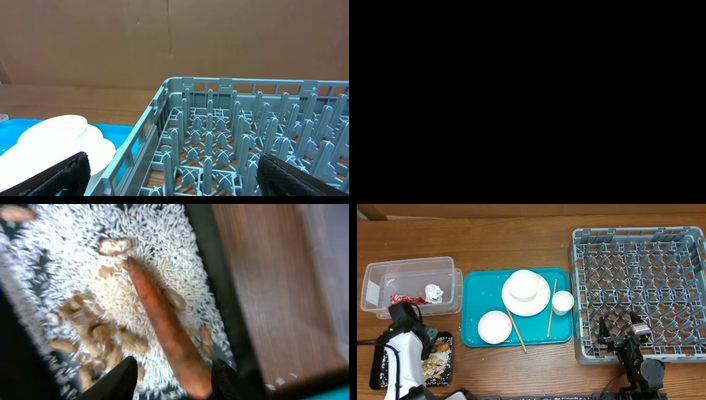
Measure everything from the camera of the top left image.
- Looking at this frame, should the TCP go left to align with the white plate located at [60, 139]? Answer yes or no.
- Yes
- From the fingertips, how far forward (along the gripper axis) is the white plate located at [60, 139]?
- Approximately 198 millimeters
